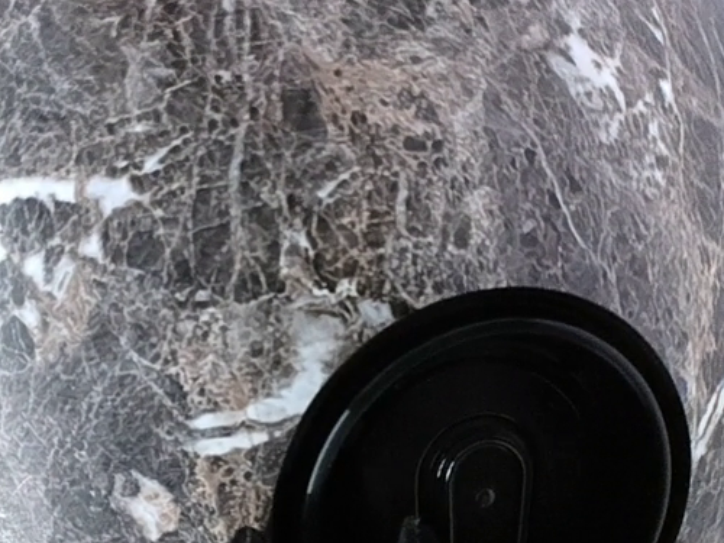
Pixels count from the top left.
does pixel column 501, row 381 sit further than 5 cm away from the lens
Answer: yes
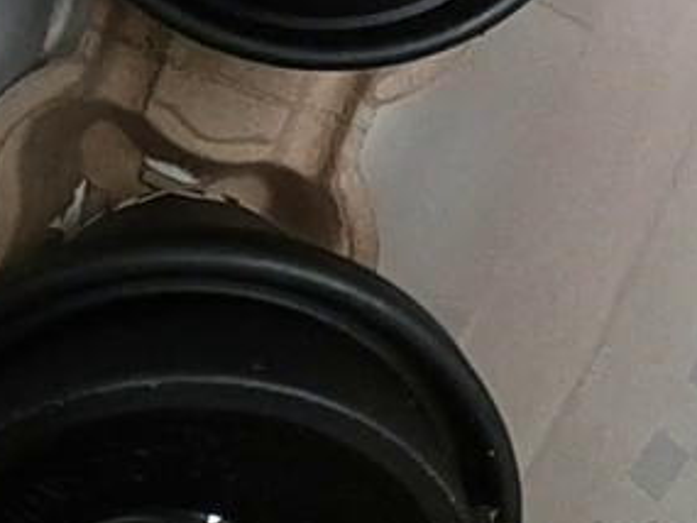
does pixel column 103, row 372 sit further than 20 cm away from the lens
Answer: no
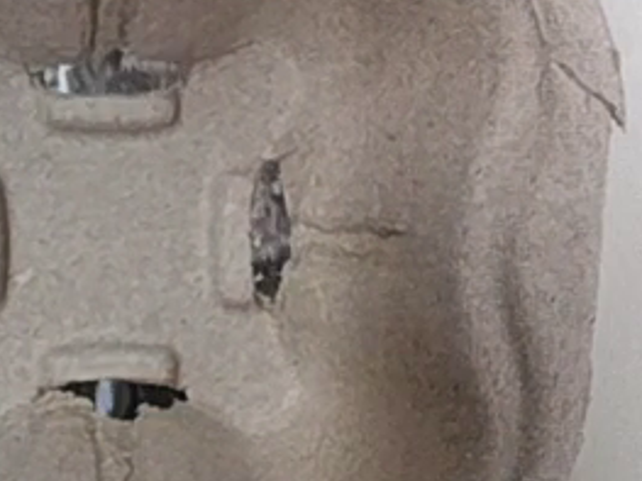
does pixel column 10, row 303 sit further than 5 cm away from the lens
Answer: yes
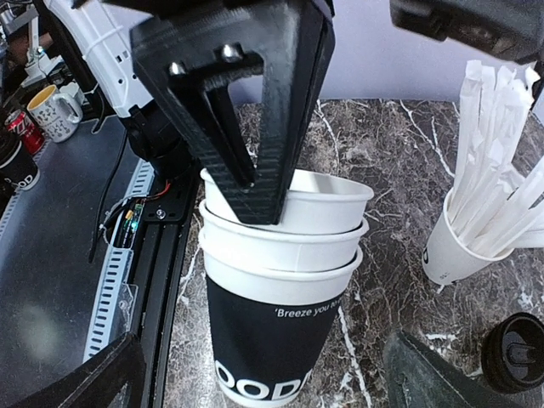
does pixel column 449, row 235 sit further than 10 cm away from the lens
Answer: yes
